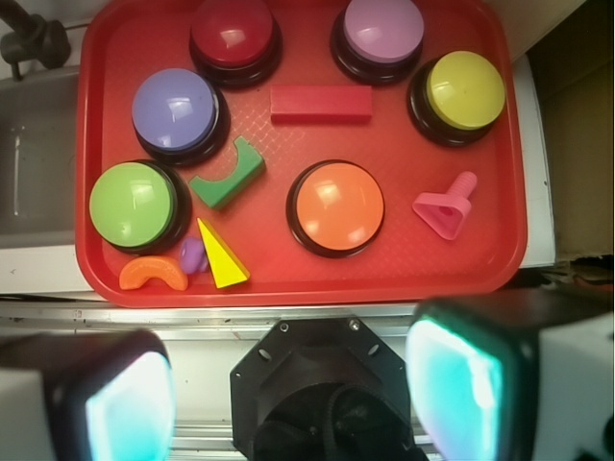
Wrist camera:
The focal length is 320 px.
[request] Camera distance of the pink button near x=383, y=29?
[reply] Looks like 27.0 cm.
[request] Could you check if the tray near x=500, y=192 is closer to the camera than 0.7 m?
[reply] Yes
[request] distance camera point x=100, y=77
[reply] 30.2 cm from the camera.
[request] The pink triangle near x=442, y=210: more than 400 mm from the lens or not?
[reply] No
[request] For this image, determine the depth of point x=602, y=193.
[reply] Roughly 25.6 cm from the viewpoint.
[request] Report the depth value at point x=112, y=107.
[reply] It's roughly 30.2 cm from the lens.
